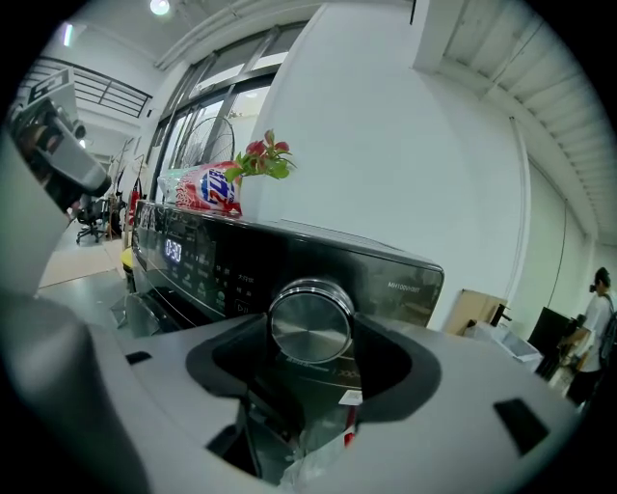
Which object, the spot at pixel <323, 350> or the spot at pixel <178, 189>, has more distance to the camera?
spot at pixel <178, 189>
What depth would a depth sensor at the camera report for the spot at pixel <337, 150>? (Unit: centimeters) No need to be exact.
83
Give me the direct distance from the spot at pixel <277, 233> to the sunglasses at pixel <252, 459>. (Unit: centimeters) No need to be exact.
Sunglasses not visible.
From the camera, how far is the dial? (Unit: centimeters) No need to be exact.
9
